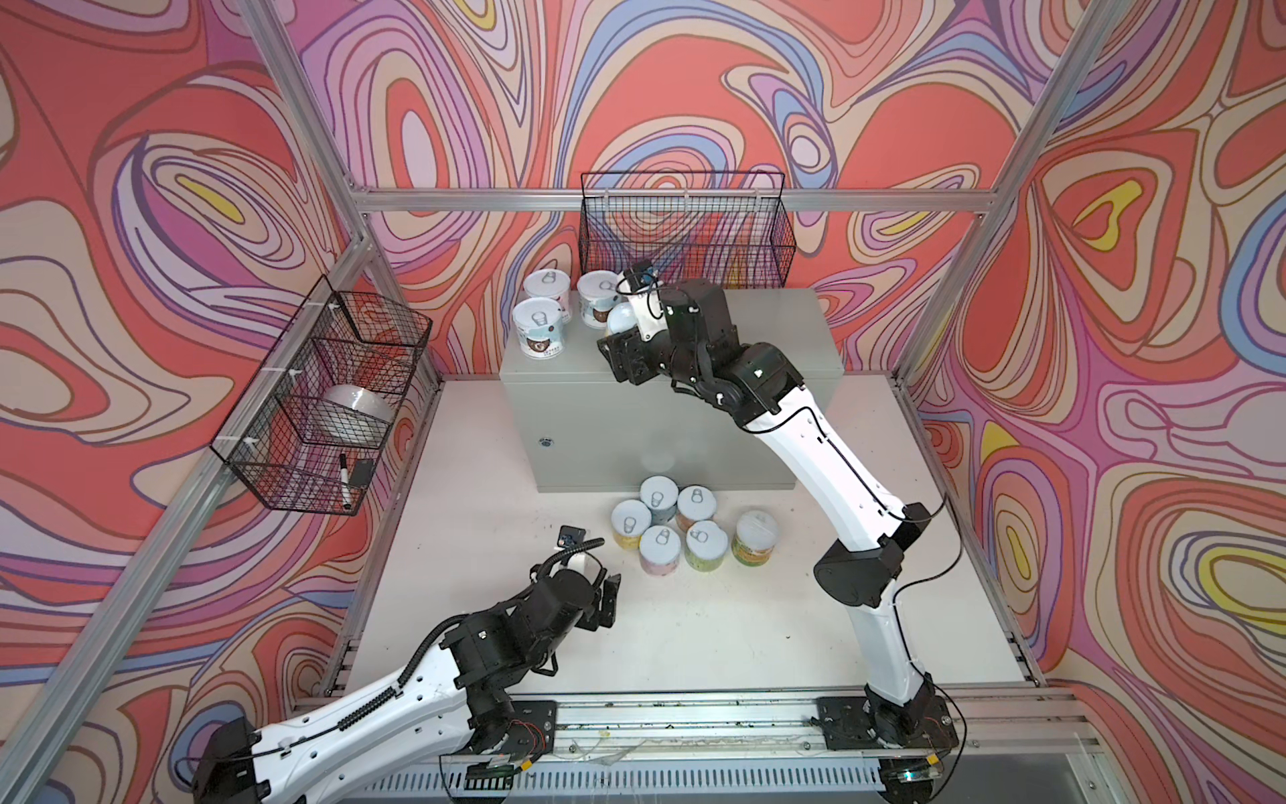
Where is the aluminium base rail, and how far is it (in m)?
(737, 746), 0.742 m
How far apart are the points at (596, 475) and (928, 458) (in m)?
0.754
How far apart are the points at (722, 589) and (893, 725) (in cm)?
32.7
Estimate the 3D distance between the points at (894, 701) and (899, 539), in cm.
24.2
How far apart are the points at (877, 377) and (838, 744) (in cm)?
86.1
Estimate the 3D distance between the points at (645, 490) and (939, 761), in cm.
61.4
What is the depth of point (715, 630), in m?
0.846
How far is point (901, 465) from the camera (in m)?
1.075
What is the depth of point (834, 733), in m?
0.740
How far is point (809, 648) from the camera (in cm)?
81.9
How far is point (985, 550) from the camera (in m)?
0.988
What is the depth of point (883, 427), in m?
1.138
